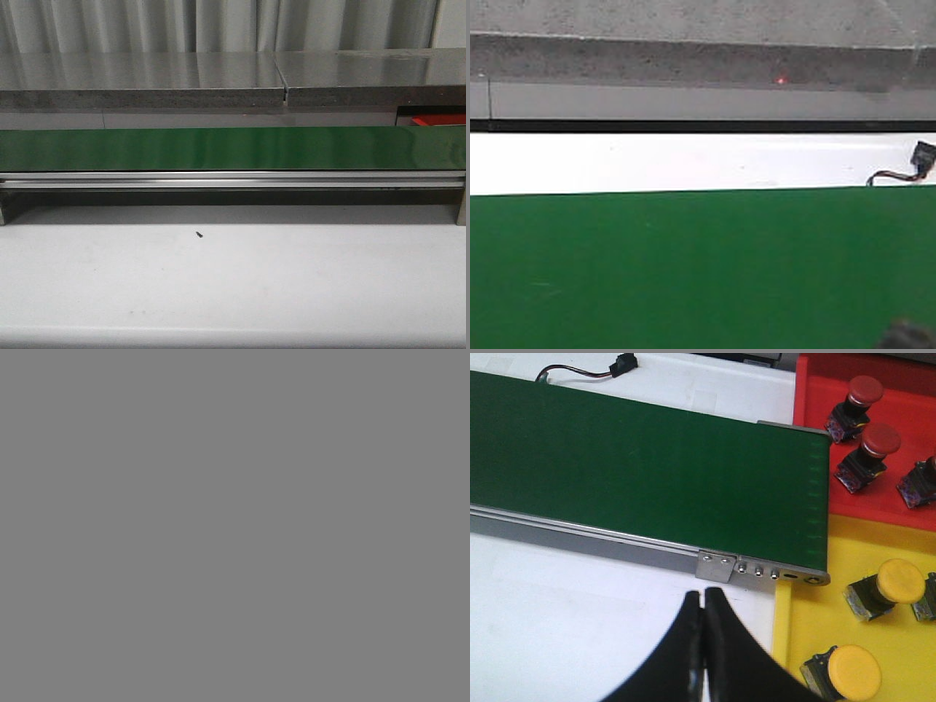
Q1. what depth is the spot at x=892, y=314 at
A1. 444 mm

Q2. Quick one: depth of the green belt at x=672, y=268?
A2. 446 mm

Q3. what is distance of the spot at x=888, y=270 to the camera
A3. 475 mm

Q4. How long would a straight line from the green belt at x=672, y=268 to the spot at x=559, y=326 be?
A4. 80 mm

Q5. what is distance of the spot at x=688, y=319 to the camera
A5. 415 mm

Q6. Checking: how far is the spot at x=548, y=325 from my camera right now?
A6. 397 mm

